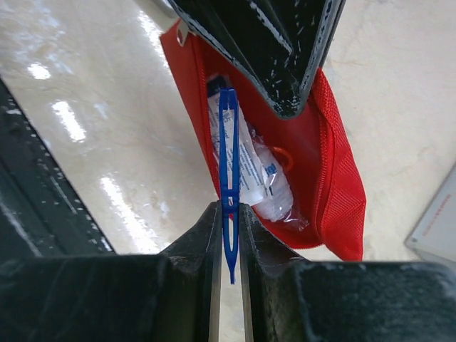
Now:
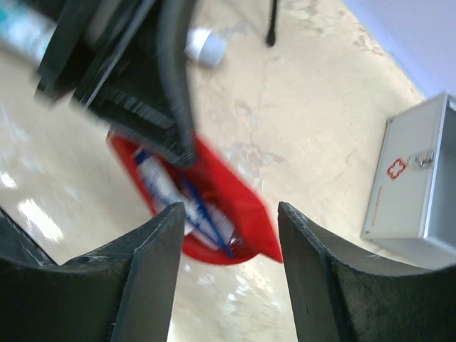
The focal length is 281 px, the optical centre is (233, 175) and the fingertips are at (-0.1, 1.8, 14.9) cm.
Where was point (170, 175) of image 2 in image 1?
[245, 121]
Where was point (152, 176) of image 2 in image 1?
[220, 115]
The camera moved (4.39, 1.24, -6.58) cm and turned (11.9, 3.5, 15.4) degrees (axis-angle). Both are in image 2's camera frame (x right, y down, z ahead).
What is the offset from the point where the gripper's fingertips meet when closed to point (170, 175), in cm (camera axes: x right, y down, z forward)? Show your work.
Same point in image 1: (245, 121)
Lens distortion: small
Corrected for the turn = (245, 121) rotated by (-11.9, -3.5, -15.4) degrees = (221, 180)
Shift in x = 221 - 170 = 51 px
Pixels from centre = 221 - 233 = -12 px
Depth = (focal length * move right - pixels from centre * move ahead) / shift = (281 * 4.39 - (-12) * (-6.58)) / 51 = (1233.59 - 78.96) / 51 = 1154.63 / 51 = 22.6 cm
Right of the camera = (x - centre x) * depth / focal length = (170 - 233) * 22.6 / 281 = -5.1 cm
Down from the camera = (y - centre y) * depth / focal length = (175 - 175) * 22.6 / 281 = 0.0 cm
From the fingertips = (right, down, depth) - fingertips = (-5.1, 0.0, 22.6) - (-0.1, 1.8, 14.9) = (-5.0, -1.8, 7.7) cm
Between the fingers? no
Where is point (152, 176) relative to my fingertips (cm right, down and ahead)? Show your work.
Same point in image 1: (220, 115)
Lens distortion: small
Corrected for the turn = (220, 115) rotated by (-11.9, -3.5, -15.4) degrees = (196, 181)
Shift in x = 196 - 152 = 44 px
Pixels from centre = 196 - 233 = -37 px
Depth = (focal length * move right - pixels from centre * move ahead) / shift = (281 * 4.39 - (-37) * (-6.58)) / 44 = (1233.59 - 243.46) / 44 = 990.13 / 44 = 22.5 cm
Right of the camera = (x - centre x) * depth / focal length = (152 - 233) * 22.5 / 281 = -6.5 cm
Down from the camera = (y - centre y) * depth / focal length = (176 - 175) * 22.5 / 281 = 0.1 cm
From the fingertips = (right, down, depth) - fingertips = (-6.5, 0.1, 22.5) - (-0.1, 1.8, 14.9) = (-6.4, -1.7, 7.6) cm
Between the fingers? no
